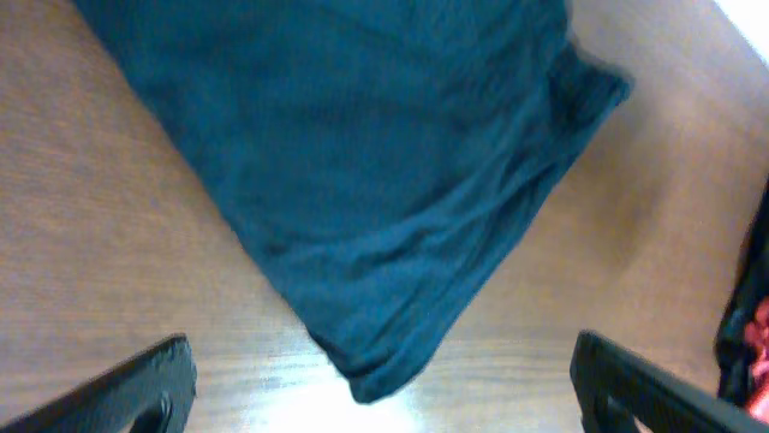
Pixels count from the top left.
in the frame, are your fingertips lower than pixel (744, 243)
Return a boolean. True.
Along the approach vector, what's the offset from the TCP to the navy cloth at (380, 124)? Roughly 156 millimetres.
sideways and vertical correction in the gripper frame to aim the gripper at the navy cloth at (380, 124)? Left: 2 millimetres, up: 21 millimetres.
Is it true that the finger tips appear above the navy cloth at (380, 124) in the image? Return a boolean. False.
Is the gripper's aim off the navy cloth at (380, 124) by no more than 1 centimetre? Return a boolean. False
